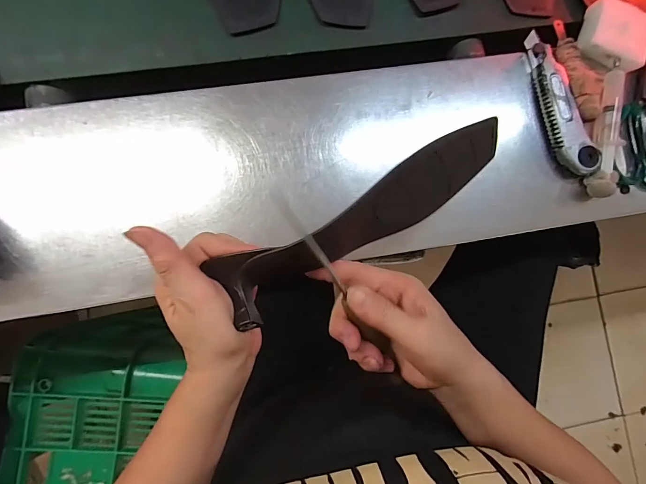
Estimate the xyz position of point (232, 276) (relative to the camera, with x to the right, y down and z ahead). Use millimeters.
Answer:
(-64, 25, 273)

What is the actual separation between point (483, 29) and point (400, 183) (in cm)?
29.8

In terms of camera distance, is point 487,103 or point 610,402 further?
point 610,402

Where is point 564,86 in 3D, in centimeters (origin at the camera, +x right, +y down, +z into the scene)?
(25.7, -16.5, 38.0)

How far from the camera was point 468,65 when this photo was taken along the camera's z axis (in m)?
0.403

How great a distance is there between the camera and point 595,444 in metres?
1.180

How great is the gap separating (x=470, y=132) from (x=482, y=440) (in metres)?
0.242

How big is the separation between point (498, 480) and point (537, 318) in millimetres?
349

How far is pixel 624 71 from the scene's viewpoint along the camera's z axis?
391 mm

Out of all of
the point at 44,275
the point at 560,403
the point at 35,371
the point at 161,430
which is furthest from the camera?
the point at 560,403

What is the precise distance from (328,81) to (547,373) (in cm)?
126.4

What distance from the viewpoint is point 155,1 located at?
1.342 ft

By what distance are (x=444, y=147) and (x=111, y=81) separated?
1.173 feet

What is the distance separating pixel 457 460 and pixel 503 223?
0.253 meters

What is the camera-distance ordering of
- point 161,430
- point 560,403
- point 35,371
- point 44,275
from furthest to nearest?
point 560,403 > point 35,371 > point 44,275 > point 161,430

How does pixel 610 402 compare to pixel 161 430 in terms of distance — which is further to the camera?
pixel 610 402

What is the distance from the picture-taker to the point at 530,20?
418 millimetres

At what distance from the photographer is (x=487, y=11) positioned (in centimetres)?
42.7

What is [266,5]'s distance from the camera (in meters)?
0.411

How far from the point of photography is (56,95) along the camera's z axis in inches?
16.06

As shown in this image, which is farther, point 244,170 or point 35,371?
point 35,371

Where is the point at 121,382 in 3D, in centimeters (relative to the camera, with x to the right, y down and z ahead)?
(-29.7, 20.9, 57.5)

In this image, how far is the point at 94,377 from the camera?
58.3 cm
